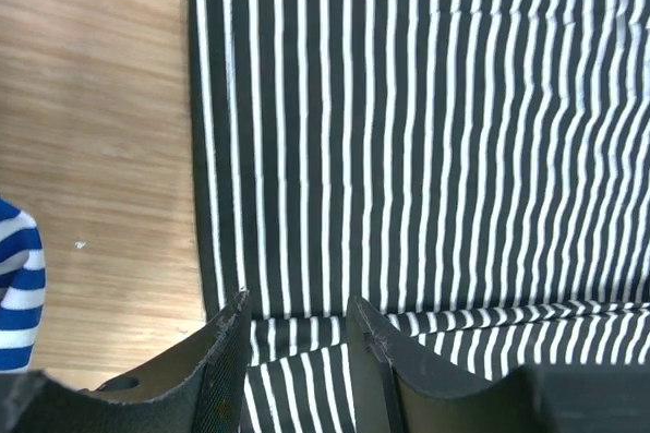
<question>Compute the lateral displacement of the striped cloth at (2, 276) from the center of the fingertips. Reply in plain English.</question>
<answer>Just about 0.077 metres to the left.</answer>
